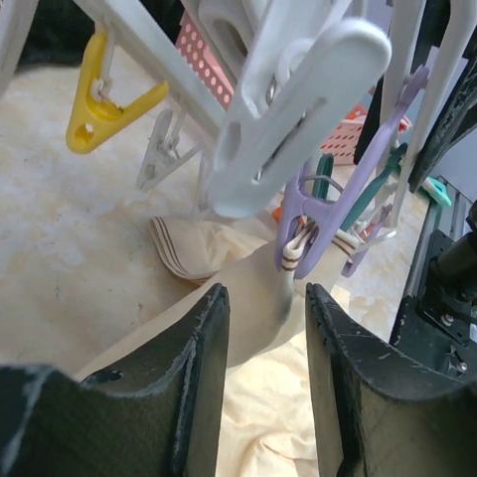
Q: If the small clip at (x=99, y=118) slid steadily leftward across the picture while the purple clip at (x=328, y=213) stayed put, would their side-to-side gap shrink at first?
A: no
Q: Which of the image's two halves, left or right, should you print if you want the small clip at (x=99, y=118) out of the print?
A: right
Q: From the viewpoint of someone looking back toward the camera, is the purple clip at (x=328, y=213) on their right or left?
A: left
